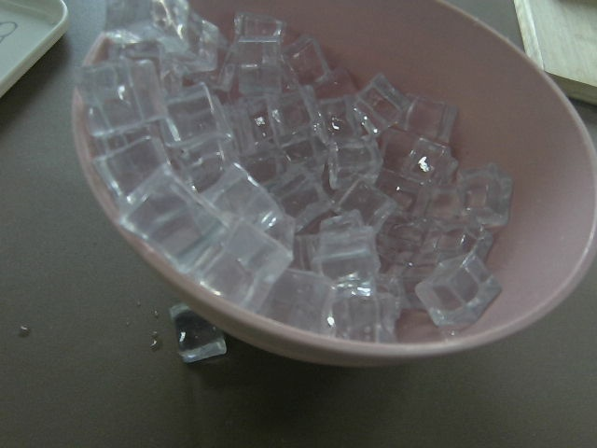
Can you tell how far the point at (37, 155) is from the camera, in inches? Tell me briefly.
Depth: 9.5 inches.
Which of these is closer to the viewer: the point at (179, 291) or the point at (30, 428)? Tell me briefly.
Should be the point at (179, 291).
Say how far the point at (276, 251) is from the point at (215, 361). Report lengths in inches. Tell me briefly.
Best guess: 3.4 inches.
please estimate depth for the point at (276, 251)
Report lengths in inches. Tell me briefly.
Maybe 5.2 inches.
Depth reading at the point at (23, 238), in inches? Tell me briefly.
I'd estimate 8.4 inches.
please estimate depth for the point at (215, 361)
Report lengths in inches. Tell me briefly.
It's about 7.6 inches away.
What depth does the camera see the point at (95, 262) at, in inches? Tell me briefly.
Looks like 8.3 inches.
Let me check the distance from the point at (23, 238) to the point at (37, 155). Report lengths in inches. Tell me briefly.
Around 2.2 inches, point to point.
